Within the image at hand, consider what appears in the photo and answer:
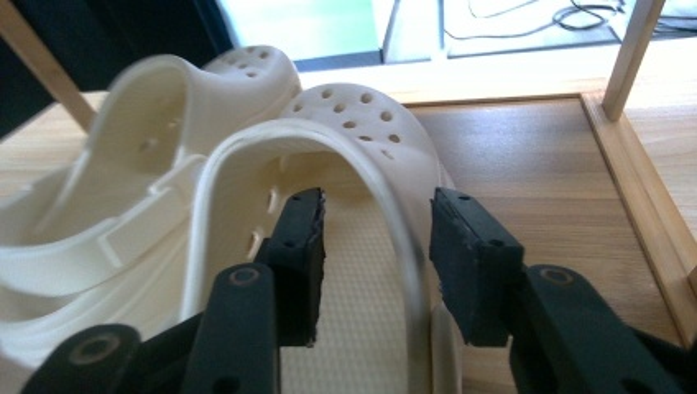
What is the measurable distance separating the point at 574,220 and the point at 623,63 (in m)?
0.10

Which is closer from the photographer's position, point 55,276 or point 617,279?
point 55,276

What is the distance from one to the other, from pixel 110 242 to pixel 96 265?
0.01 meters

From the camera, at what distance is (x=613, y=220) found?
18.2 centimetres

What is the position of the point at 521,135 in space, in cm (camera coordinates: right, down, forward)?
(11.8, -4.2, 24.0)

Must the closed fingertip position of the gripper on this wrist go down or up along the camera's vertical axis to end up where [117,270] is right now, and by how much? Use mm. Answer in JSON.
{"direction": "down", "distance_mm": 21}

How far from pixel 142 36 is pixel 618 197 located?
177.6cm

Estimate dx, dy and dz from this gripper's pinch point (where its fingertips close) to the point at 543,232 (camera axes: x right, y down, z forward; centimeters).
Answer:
(9.4, 1.0, 7.4)

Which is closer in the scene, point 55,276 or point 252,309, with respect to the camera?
point 252,309

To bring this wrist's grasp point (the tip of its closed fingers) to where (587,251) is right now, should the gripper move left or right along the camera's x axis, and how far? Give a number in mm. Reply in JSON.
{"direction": "right", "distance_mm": 109}

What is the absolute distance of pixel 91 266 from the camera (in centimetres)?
13.7

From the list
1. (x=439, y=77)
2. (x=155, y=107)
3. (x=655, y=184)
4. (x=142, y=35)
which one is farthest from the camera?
(x=142, y=35)

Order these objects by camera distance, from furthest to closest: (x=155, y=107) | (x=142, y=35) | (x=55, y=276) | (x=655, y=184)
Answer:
(x=142, y=35), (x=155, y=107), (x=655, y=184), (x=55, y=276)

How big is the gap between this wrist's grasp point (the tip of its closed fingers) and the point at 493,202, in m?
0.12

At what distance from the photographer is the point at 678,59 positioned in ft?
0.88

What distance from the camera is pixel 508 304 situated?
72 mm

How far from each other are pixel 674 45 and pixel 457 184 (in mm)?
229

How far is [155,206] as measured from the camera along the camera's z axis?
6.04 inches

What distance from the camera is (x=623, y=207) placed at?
18.6 centimetres

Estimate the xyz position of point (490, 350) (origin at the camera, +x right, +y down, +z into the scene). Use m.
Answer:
(0.059, 0.063, 0.147)

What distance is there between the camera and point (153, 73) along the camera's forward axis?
21.8 cm

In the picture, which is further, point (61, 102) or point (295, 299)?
point (61, 102)

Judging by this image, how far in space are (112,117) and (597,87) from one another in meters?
0.33

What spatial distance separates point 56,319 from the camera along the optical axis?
0.450 ft

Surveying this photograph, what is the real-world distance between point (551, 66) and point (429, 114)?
4.37 inches

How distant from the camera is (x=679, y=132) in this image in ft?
0.71

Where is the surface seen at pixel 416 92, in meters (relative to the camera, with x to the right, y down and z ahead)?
(0.059, -0.089, 0.302)
